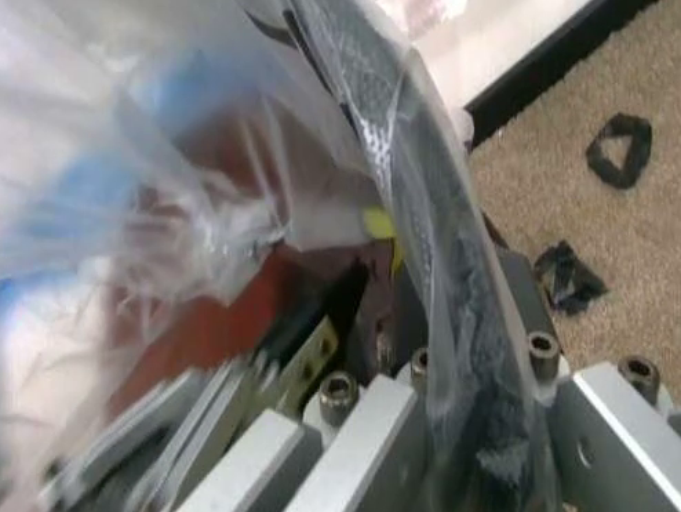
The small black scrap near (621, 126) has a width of 0.06 meters.
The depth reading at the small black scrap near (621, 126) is 0.48 meters.
